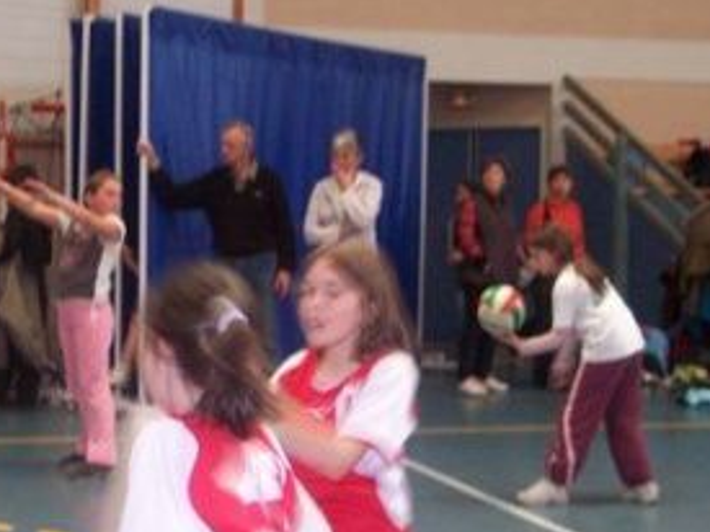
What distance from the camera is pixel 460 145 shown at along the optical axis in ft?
56.7

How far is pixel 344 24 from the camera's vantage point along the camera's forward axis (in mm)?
15707

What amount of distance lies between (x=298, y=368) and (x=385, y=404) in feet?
1.27

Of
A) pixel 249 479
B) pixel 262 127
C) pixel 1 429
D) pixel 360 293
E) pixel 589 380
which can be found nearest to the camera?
pixel 249 479

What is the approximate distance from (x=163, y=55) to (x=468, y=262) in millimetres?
3395

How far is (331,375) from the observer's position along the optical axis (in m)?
4.00

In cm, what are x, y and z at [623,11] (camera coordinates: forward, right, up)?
(1687, 251, 237)

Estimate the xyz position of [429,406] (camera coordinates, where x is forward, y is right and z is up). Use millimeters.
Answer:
(12948, 551, -1036)

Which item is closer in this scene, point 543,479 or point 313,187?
point 543,479

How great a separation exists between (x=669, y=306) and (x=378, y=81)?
10.2 feet

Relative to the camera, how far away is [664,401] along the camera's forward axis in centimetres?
1334

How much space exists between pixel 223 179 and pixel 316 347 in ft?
24.9

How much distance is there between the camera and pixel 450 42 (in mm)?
16159

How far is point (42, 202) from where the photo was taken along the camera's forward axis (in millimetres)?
9617

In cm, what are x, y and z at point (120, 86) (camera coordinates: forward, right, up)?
(1230, -164, 125)

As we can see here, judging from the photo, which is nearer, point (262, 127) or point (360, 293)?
point (360, 293)

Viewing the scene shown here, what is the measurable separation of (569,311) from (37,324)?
5430 mm

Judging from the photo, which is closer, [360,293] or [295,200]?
[360,293]

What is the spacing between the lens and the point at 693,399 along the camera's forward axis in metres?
13.1

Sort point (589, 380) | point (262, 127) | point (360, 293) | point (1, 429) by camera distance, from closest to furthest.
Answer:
point (360, 293)
point (589, 380)
point (1, 429)
point (262, 127)

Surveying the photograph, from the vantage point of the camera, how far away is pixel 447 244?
56.6ft

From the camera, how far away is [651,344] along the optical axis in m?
14.2

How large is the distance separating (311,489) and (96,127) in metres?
8.97
